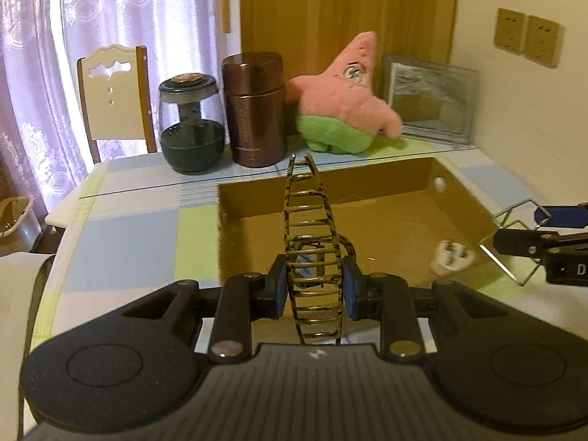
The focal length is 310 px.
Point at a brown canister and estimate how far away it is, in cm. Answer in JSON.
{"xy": [254, 82], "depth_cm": 46.8}
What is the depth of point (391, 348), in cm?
6.0
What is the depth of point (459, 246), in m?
0.355
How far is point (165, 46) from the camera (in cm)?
115.6
